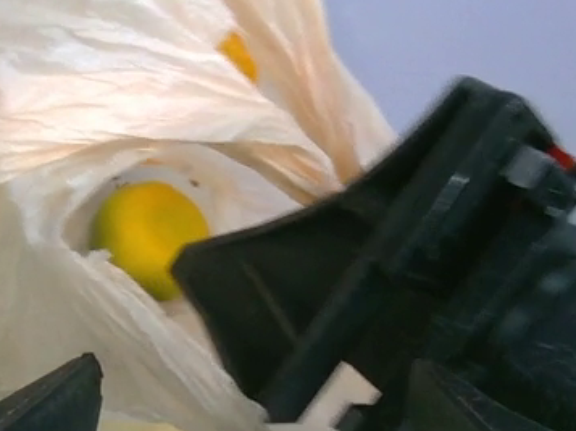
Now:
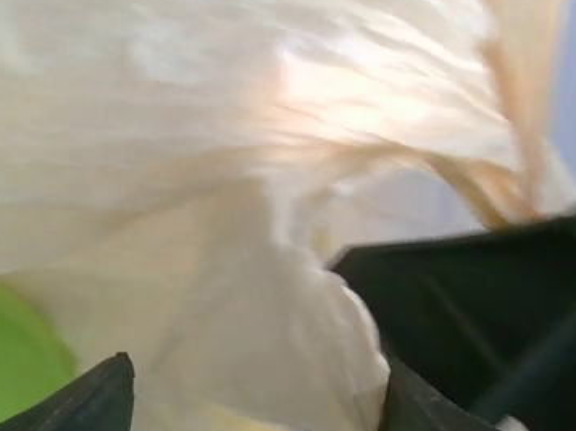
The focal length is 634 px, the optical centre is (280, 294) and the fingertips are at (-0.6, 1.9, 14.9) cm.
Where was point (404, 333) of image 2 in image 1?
[231, 320]
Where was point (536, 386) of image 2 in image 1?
[323, 351]
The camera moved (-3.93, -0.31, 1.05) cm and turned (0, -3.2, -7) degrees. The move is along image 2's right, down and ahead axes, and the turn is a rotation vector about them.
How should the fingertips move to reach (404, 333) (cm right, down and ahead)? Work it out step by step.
Match in image 1: (231, 320)
Lens distortion: small
With the camera's turn undone = (231, 320) rotated by (0, 3.2, 7) degrees = (264, 316)
Shift in x = 264 − 404 = -140 px
Pixels from centre = 264 − 280 = -16 px
Depth = (focal length × move right − pixels from centre × move ahead) / shift = (634 × (-3.93) − (-16) × 1.05) / (-140) = (-2491.62 − (-16.8)) / (-140) = -2474.82 / (-140) = 17.7 cm
Right of the camera = (x − centre x) × depth / focal length = (404 − 280) × 17.7 / 634 = 3.5 cm
Down from the camera = (y − centre y) × depth / focal length = (333 − 294) × 17.7 / 634 = 1.1 cm
Offset = (right, down, depth) − fingertips = (3.5, 1.1, 17.7) − (-0.6, 1.9, 14.9) = (4.1, -0.8, 2.8) cm
Between the fingers? no
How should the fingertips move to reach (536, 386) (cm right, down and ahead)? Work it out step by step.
Match in image 1: (323, 351)
Lens distortion: small
With the camera's turn undone = (323, 351) rotated by (0, 3.2, 7) degrees = (351, 358)
Shift in x = 351 − 536 = -185 px
Pixels from centre = 351 − 280 = 71 px
Depth = (focal length × move right − pixels from centre × move ahead) / shift = (634 × (-3.93) − 71 × 1.05) / (-185) = (-2491.62 − 74.55) / (-185) = -2566.17 / (-185) = 13.9 cm
Right of the camera = (x − centre x) × depth / focal length = (536 − 280) × 13.9 / 634 = 5.6 cm
Down from the camera = (y − centre y) × depth / focal length = (386 − 294) × 13.9 / 634 = 2.0 cm
Offset = (right, down, depth) − fingertips = (5.6, 2.0, 13.9) − (-0.6, 1.9, 14.9) = (6.2, 0.1, -1.0) cm
Between the fingers? no
